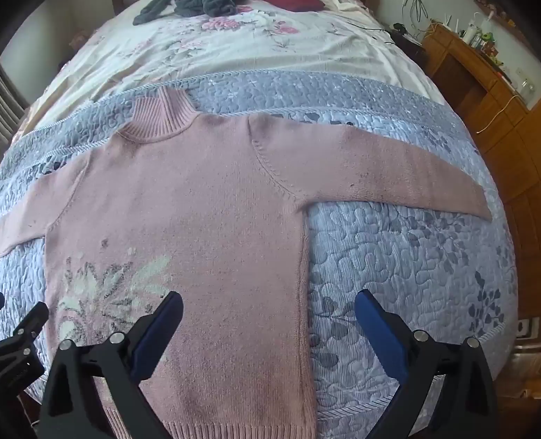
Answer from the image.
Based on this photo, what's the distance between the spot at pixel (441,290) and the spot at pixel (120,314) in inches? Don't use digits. Eighteen inches
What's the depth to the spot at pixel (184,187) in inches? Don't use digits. Eleven inches
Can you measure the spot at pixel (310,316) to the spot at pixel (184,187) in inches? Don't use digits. Ten inches
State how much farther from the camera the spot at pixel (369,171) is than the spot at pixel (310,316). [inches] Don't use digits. Three inches
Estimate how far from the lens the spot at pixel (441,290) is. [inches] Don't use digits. Nine inches
